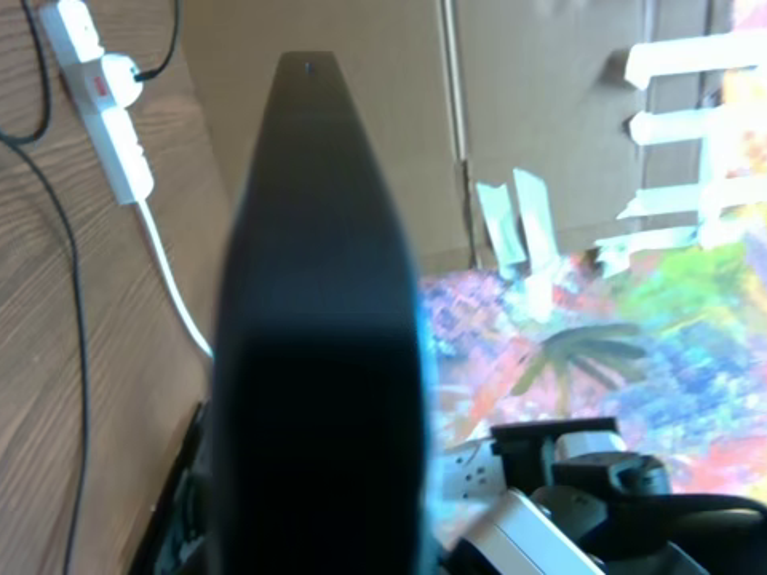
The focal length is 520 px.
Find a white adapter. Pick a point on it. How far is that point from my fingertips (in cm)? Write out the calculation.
Where the fingertips would meet: at (310, 472), depth ≈ 9.5 cm
White adapter: at (99, 72), depth ≈ 49.5 cm
Forward = object depth − fingertip depth = 49.5 − 9.5 = 40.0 cm
Right of the fingertips ≈ -20.6 cm
Down from the fingertips ≈ -24.1 cm
Straight-line distance = √(forward² + right² + down²) = √(40.0² + (-20.6)² + (-24.1)²) = 51.0 cm
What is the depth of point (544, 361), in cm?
113.3
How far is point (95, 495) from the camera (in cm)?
45.8
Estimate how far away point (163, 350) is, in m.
0.625
